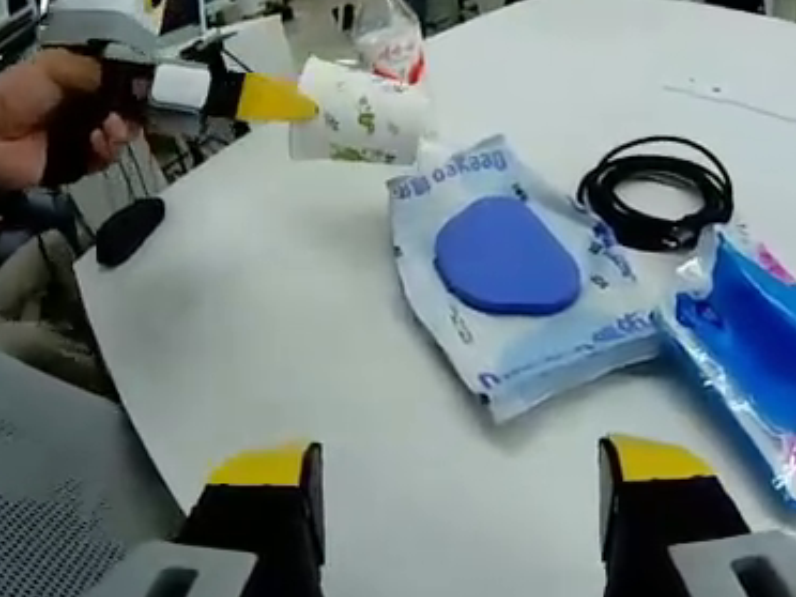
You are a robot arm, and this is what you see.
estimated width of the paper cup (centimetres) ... 6.7
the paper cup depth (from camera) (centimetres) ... 25.4
